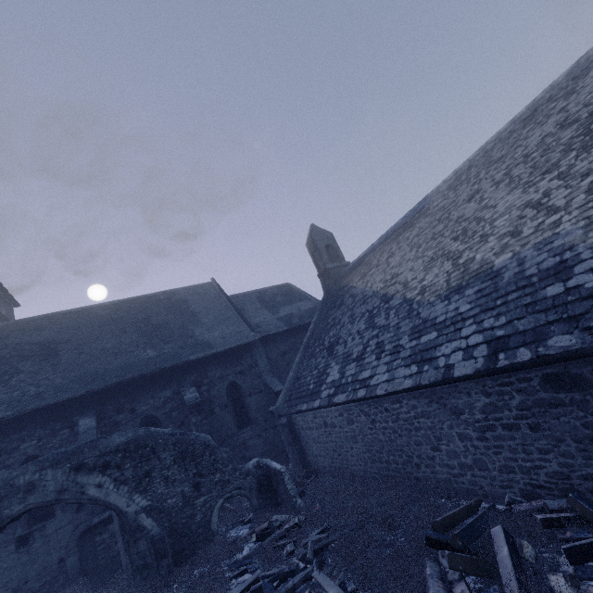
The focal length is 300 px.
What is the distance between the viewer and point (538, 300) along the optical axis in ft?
17.9

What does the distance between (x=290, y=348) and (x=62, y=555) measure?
13.3 meters

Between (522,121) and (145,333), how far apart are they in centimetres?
1948

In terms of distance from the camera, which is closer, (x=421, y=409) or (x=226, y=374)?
(x=421, y=409)

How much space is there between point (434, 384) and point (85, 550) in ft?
48.3

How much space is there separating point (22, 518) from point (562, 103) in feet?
75.1

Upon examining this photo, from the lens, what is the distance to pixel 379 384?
28.1 feet

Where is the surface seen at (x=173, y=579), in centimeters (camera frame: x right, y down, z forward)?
(-345, 796, 834)

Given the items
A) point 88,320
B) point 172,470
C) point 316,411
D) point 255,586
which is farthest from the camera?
point 88,320

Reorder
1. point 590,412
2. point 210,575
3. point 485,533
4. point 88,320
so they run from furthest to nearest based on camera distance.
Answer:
point 88,320, point 210,575, point 485,533, point 590,412

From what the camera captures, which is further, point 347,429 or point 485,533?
point 347,429

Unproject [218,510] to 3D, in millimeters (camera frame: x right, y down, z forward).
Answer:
(-2645, 7246, 10016)

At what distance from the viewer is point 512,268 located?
21.1 ft

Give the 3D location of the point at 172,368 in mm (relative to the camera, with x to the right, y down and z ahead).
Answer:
(-6492, 3769, 15562)

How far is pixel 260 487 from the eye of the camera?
10.7 m

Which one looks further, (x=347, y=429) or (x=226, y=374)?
(x=226, y=374)

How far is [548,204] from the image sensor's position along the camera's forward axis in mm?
6473

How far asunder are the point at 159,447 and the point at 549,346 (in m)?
11.2

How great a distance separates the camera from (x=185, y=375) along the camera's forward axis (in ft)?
51.4

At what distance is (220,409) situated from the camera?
1566cm

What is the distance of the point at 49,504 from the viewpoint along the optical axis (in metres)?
8.76

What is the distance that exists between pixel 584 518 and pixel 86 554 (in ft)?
52.3

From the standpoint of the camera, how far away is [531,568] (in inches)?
177
